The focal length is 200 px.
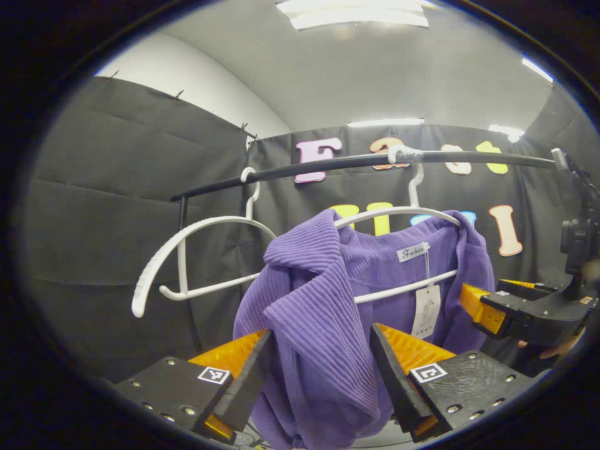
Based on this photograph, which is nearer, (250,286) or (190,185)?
(250,286)

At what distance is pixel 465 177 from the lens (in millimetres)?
736

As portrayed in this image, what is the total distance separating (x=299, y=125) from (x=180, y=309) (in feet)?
10.285

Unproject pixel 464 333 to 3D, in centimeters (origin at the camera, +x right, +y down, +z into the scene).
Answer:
(25.2, 19.4, 18.5)

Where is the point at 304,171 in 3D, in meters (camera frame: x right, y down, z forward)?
(0.005, -0.090, 0.285)

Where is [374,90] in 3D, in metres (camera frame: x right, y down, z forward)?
(0.883, -1.914, 1.825)

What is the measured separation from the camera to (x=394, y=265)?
0.699 ft

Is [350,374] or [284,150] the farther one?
[284,150]

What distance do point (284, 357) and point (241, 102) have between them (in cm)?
232.4

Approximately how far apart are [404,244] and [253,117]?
2.238 m

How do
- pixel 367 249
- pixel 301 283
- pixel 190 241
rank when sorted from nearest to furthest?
pixel 301 283 < pixel 367 249 < pixel 190 241

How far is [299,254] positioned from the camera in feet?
0.446

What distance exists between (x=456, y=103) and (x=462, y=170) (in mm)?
2033

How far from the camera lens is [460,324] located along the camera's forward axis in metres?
0.196

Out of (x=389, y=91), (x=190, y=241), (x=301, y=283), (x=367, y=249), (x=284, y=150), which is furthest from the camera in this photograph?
(x=389, y=91)

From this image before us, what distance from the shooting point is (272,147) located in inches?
50.20

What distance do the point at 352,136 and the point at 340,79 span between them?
1.476 m

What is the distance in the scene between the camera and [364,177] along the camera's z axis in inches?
39.34

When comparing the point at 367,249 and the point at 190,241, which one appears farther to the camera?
the point at 190,241

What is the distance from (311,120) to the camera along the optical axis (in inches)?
106.19

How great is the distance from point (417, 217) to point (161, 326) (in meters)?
1.341

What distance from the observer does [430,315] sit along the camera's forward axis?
0.696 ft

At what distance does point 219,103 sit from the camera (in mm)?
1411
